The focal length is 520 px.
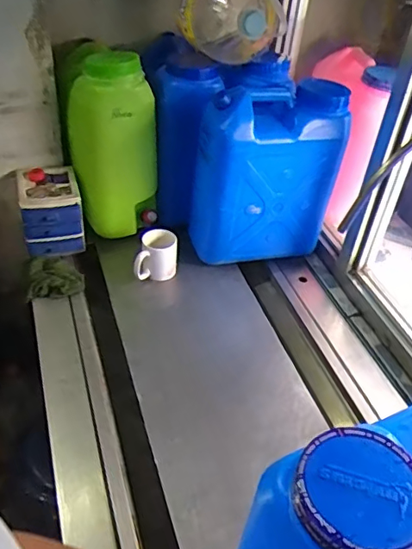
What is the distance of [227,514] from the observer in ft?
2.660

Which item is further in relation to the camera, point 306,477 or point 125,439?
point 125,439

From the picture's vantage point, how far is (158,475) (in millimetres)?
861

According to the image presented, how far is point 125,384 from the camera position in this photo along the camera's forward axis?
41.16 inches

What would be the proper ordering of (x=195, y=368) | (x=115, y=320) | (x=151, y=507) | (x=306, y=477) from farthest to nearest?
(x=115, y=320), (x=195, y=368), (x=151, y=507), (x=306, y=477)

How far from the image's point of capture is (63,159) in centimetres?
131.0

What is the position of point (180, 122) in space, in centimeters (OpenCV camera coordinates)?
(-5.9, -35.3, 121.0)

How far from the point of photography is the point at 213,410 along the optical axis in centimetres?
99.1

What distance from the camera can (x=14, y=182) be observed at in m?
1.202

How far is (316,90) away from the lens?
3.588ft

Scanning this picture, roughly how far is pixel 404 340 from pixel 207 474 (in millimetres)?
555

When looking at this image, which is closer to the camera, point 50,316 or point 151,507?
point 151,507

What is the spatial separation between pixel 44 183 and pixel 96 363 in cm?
45.7

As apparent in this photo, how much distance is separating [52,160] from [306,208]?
64.3 centimetres

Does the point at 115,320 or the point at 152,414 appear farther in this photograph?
the point at 115,320

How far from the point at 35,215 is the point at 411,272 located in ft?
3.110

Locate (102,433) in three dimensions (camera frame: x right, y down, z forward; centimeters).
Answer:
(-18.2, 28.0, 91.3)

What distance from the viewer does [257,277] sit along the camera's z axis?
4.213ft

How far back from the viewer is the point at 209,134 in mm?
1135

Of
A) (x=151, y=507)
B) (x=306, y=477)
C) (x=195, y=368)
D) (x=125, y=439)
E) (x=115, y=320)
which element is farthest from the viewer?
(x=115, y=320)

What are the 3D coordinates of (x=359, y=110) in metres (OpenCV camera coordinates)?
(0.382, -0.407, 1.283)

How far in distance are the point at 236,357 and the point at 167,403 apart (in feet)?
0.551

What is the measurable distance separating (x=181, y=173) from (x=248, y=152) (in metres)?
0.235
